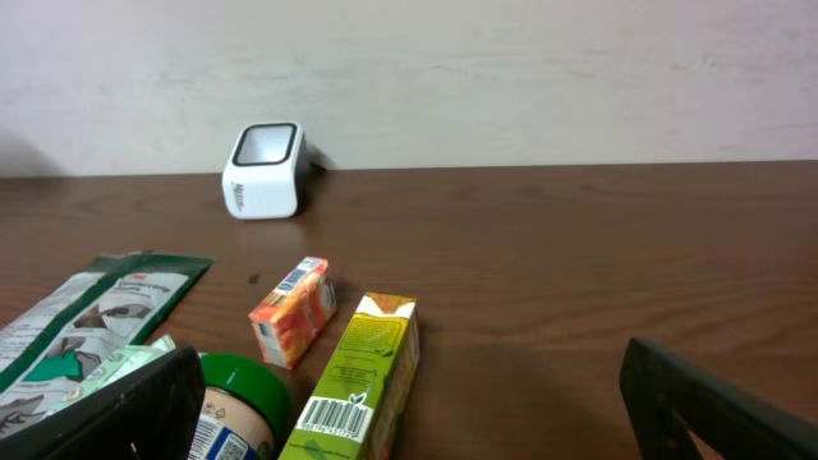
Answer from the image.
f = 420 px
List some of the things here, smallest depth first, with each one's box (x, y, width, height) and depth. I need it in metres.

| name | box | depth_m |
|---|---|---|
| green juice box | [280, 293, 139, 167] | 0.211 |
| jar with green lid | [188, 354, 102, 106] | 0.215 |
| orange small box | [249, 257, 88, 112] | 0.291 |
| light green packet | [45, 335, 130, 82] | 0.298 |
| light green packet | [0, 253, 211, 185] | 0.361 |
| white cube device | [222, 123, 87, 97] | 0.482 |

